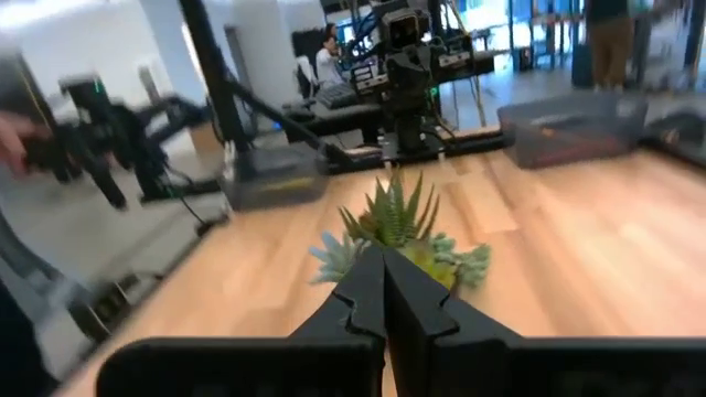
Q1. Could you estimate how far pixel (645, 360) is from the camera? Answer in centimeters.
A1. approx. 3.6 cm

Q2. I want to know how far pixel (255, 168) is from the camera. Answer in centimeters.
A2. approx. 77.6 cm

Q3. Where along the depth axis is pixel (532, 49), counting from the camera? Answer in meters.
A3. approx. 4.601 m

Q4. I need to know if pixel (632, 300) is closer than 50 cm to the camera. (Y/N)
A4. Y

